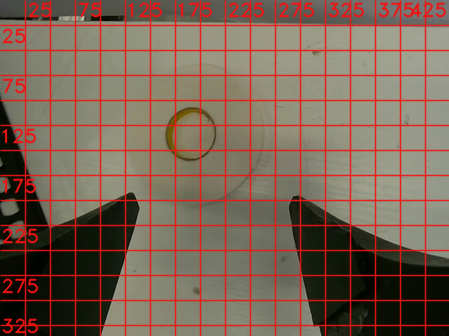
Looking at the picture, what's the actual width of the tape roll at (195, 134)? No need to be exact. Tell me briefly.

11cm

